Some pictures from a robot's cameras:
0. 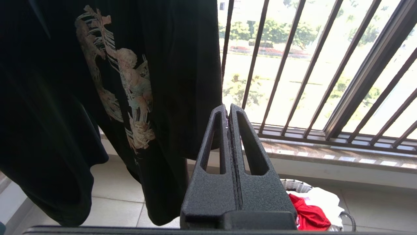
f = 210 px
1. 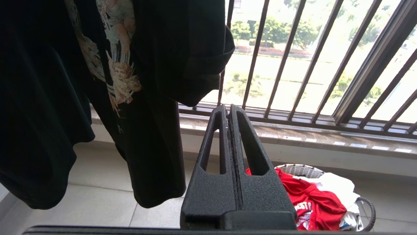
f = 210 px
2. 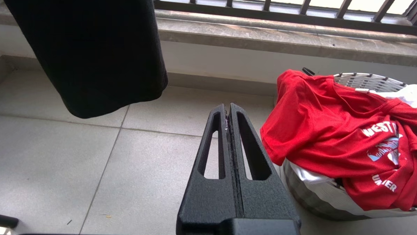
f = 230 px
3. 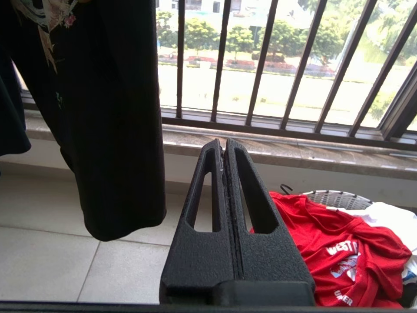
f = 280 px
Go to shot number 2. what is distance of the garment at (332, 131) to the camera 451 millimeters
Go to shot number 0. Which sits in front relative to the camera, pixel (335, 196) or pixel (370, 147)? pixel (335, 196)
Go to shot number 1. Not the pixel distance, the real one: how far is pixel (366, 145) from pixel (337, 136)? 151 millimeters
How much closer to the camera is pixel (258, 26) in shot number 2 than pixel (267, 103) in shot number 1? 301 millimeters
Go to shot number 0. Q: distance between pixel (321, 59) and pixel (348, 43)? 110 millimeters
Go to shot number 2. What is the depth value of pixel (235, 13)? 816 millimeters
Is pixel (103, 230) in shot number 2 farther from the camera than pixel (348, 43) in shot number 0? no
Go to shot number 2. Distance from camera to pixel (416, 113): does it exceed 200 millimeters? yes
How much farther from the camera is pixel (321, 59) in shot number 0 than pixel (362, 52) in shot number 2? 136 millimeters
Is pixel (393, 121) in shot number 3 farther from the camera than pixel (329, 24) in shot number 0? yes
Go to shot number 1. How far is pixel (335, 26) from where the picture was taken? 832 millimeters
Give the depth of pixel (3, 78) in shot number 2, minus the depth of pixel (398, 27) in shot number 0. 202 millimeters
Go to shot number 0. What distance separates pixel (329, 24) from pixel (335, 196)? 718 millimeters
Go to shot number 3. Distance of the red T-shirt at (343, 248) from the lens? 648 millimeters
